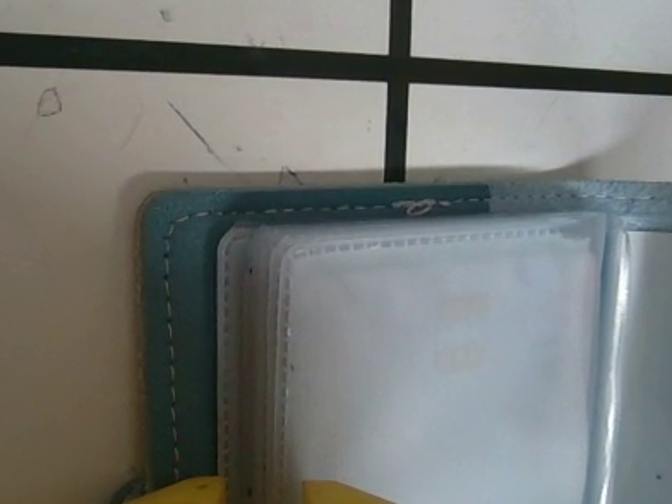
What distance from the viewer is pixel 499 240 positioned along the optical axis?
0.357 feet

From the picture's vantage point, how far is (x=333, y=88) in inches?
3.96

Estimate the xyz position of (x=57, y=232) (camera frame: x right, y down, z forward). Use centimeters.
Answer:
(-3.6, -0.3, 8.4)

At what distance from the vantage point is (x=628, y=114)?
0.132 meters

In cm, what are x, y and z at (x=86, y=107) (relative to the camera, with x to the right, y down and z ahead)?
(-3.2, -1.8, 8.3)

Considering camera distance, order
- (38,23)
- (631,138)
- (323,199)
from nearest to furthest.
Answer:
(38,23) → (323,199) → (631,138)

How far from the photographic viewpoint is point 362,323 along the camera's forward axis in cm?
9.7

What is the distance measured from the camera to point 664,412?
125mm

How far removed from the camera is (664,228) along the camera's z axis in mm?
122

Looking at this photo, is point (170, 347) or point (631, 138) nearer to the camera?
point (170, 347)

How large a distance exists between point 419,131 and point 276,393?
0.154 feet

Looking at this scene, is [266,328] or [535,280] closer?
[266,328]

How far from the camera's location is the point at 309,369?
9.3 cm

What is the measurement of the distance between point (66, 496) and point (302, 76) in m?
0.068

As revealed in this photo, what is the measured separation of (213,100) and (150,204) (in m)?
0.017

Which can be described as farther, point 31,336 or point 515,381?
point 515,381

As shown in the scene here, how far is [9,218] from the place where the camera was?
0.264 ft

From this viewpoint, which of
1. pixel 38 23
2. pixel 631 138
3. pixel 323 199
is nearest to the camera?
pixel 38 23

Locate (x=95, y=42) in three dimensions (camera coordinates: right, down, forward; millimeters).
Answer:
(-30, -26, 83)

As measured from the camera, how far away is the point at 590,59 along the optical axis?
0.410ft

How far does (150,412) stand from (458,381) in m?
0.048

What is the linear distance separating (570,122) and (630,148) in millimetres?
16
